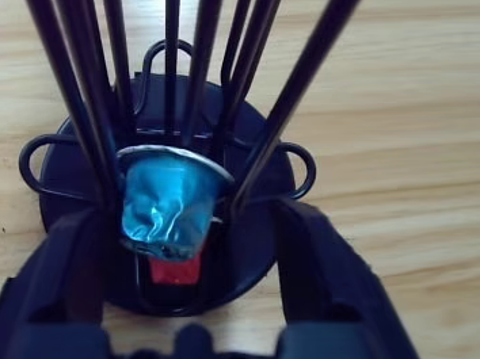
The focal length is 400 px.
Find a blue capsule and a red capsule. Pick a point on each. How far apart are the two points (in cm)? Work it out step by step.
Blue capsule: pixel (174, 205), depth ~ 10.8 cm
Red capsule: pixel (176, 272), depth ~ 13.7 cm
Gap in the image plane ~ 2.1 cm
Depth gap = 13.7 - 10.8 = 2.9 cm
Distance = sqrt(gap in the image plane**2 + depth gap**2) = sqrt(2.1**2 + 2.9**2) = 3.6 cm
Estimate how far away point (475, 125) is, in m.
0.20
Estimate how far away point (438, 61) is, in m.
0.21
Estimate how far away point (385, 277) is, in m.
0.18
